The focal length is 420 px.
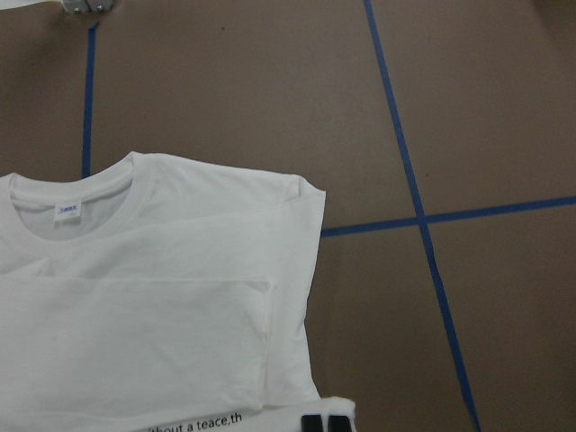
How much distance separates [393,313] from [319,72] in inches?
13.04

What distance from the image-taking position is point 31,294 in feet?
1.478

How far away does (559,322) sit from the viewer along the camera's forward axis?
1.468 feet

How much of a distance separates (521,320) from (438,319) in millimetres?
90

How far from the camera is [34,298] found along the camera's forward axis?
44.9cm

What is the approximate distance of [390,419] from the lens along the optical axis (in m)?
0.412

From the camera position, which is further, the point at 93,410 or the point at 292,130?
the point at 292,130

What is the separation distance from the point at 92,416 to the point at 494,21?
2.341ft

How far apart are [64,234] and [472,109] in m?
0.528

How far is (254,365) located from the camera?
1.405 feet

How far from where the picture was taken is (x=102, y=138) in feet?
1.734

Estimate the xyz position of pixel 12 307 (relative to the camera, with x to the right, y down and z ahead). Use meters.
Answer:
(-0.298, 0.100, 0.446)

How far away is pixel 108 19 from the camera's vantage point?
60.0 cm

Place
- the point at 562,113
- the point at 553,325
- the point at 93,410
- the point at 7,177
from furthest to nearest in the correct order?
the point at 562,113, the point at 7,177, the point at 553,325, the point at 93,410

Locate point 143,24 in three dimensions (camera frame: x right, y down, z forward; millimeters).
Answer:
(-209, -273, 596)

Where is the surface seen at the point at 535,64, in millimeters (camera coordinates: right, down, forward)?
(341, -208, 574)

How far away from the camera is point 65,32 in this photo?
59.1cm

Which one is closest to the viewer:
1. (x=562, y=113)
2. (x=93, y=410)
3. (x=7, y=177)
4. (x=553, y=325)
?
(x=93, y=410)

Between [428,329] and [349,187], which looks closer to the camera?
[428,329]

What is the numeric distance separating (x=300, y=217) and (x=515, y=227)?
25.3cm

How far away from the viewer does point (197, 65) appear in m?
0.571

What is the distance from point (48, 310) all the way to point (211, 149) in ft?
0.841

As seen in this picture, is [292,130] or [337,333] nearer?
[337,333]
